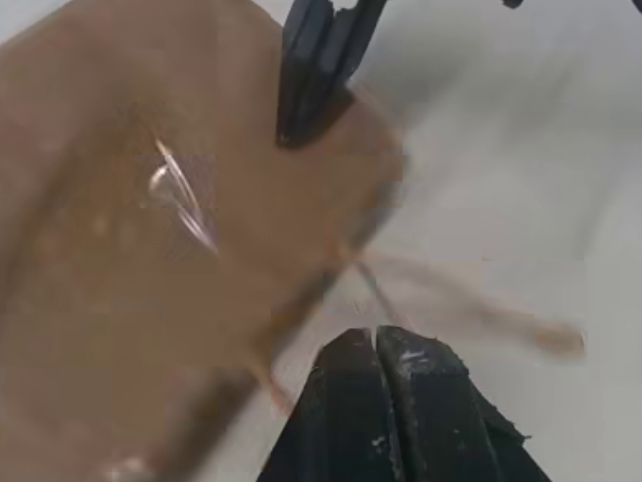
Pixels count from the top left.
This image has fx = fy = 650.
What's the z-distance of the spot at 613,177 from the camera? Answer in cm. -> 31.3 cm.
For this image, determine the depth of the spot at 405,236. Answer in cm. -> 28.2 cm.
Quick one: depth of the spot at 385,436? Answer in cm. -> 6.6 cm.
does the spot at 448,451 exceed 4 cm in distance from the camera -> Yes.
